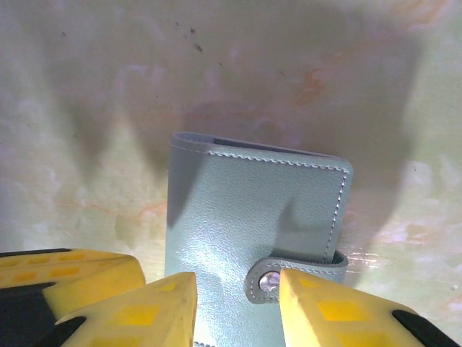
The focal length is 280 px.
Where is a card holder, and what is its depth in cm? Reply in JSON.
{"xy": [255, 210], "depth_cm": 10.9}
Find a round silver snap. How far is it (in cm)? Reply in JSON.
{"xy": [268, 282], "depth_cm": 11.4}
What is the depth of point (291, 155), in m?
0.104
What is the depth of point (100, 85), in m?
0.133
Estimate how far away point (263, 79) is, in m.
0.118
